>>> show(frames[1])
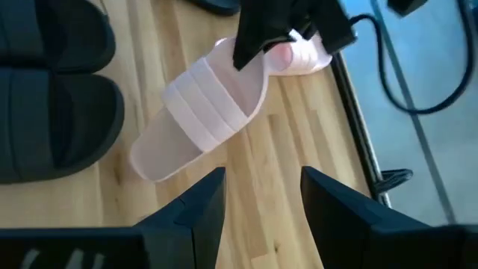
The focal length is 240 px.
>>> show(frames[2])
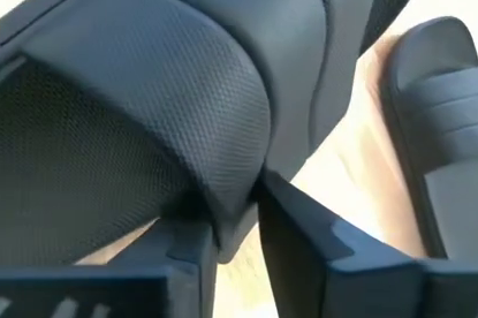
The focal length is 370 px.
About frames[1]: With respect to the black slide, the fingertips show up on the right side of the frame.
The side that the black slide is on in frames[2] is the right.
